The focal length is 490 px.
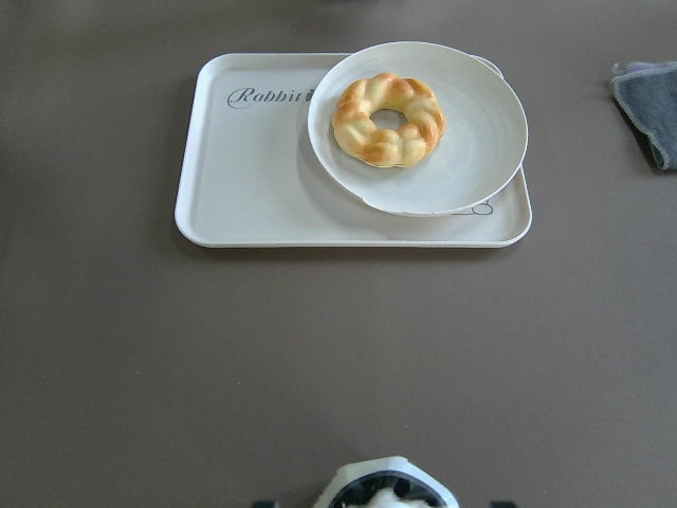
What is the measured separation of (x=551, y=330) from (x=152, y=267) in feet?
1.082

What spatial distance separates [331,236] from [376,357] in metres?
0.111

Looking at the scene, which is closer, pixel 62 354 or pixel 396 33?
pixel 62 354

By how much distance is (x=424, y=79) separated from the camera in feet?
1.627

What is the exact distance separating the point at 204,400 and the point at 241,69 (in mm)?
334

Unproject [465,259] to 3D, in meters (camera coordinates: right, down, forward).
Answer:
(0.107, 0.006, 0.416)

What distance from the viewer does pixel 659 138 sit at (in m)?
0.463

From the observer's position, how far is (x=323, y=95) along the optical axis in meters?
0.469

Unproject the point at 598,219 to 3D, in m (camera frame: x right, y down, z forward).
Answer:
(0.230, -0.029, 0.436)

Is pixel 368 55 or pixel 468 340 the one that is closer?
pixel 468 340

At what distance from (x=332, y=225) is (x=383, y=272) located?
2.41 inches

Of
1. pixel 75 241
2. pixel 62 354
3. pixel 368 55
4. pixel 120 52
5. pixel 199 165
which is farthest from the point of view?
pixel 120 52

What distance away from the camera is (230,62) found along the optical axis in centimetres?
50.7

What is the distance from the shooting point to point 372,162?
43.5 cm

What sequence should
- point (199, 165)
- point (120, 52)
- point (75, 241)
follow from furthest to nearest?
point (120, 52) > point (199, 165) > point (75, 241)

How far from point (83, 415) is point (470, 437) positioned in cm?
28.2

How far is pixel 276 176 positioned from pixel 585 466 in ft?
1.108

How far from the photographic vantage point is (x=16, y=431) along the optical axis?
0.351 meters

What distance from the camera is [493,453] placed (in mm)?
348

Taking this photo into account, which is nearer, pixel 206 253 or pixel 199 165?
pixel 206 253

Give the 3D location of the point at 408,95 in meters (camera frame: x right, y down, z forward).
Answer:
(0.065, -0.148, 0.461)

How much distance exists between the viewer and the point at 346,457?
0.346m

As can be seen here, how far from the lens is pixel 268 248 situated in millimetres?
420
